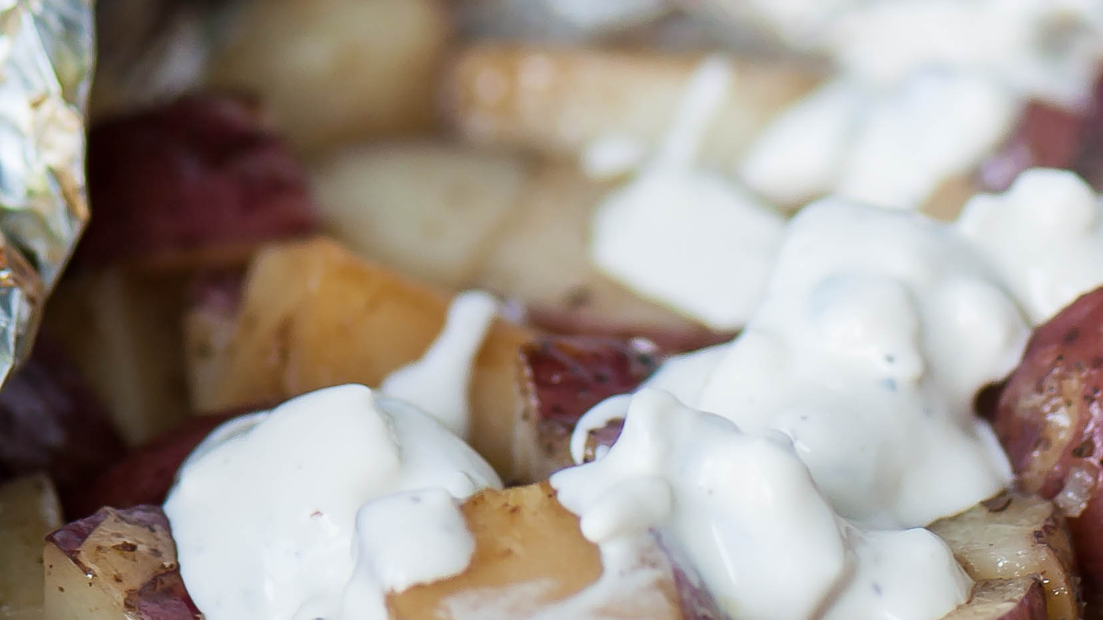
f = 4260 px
[INFO] width of the dollop of dressing @ x=818, y=434 (cm): 3.2
[INFO] the dollop of dressing @ x=818, y=434 depth (from camera) (cm): 31.4
